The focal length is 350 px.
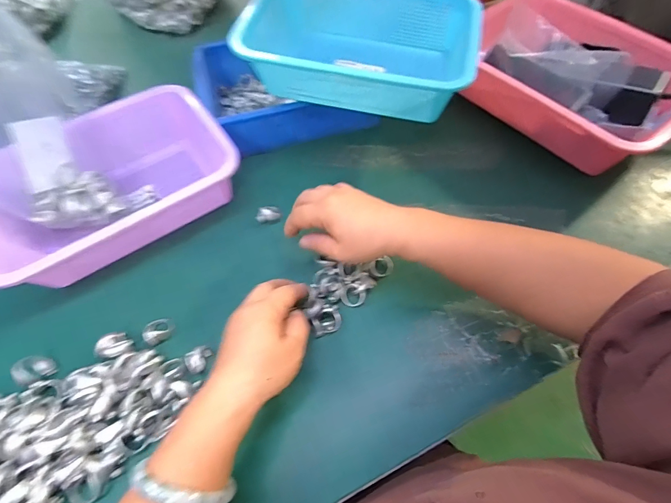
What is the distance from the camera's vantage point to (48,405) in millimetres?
330

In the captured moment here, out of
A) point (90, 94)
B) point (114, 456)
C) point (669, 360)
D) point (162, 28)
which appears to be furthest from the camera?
point (162, 28)

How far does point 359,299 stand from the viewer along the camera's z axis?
1.227 feet

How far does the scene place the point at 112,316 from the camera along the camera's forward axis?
1.339 ft

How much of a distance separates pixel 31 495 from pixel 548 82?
0.676 meters

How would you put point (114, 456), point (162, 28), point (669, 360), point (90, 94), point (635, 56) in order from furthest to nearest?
point (162, 28) > point (90, 94) > point (635, 56) > point (114, 456) > point (669, 360)

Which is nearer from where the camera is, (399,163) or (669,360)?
(669,360)

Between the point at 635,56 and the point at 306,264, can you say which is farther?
the point at 635,56

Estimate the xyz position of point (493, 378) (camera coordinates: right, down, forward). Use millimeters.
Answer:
(154, 123, 331)

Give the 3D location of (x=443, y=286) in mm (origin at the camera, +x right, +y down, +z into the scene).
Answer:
(118, 38, 374)

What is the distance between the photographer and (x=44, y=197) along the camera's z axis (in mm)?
418

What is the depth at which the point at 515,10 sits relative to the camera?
0.489 metres

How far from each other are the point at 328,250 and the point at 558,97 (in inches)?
14.45

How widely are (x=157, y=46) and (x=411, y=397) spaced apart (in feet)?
2.453

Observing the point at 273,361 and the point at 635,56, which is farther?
the point at 635,56

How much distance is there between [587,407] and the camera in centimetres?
26.2

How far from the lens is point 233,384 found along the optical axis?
270mm

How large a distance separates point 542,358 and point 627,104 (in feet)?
1.301

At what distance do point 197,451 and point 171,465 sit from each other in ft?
0.054

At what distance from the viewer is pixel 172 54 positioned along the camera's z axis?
0.689 meters

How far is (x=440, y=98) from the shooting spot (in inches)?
14.95

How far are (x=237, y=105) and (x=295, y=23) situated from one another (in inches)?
5.47

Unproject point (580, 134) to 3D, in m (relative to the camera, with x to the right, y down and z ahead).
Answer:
(0.283, -0.134, 0.390)
